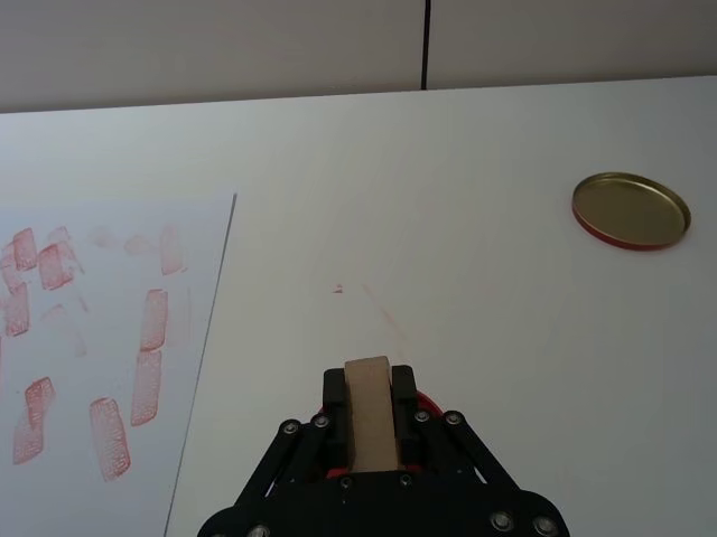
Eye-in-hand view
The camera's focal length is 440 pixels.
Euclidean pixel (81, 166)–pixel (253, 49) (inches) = 6.5
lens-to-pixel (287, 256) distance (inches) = 10.7
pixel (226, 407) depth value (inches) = 8.4
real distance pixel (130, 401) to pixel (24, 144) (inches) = 10.6
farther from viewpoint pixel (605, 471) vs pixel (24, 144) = pixel (24, 144)
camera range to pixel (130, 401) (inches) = 8.5
